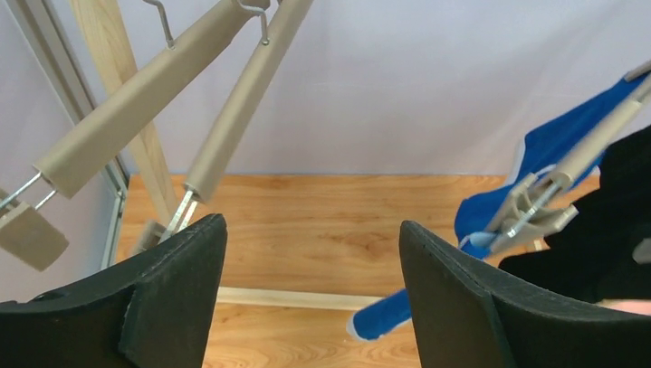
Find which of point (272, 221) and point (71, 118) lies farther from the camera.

Point (272, 221).

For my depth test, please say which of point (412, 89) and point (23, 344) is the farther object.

Point (412, 89).

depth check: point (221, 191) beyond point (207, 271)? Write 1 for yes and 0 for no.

1

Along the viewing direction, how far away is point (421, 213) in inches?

29.8 inches.

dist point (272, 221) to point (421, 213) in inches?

11.2 inches.

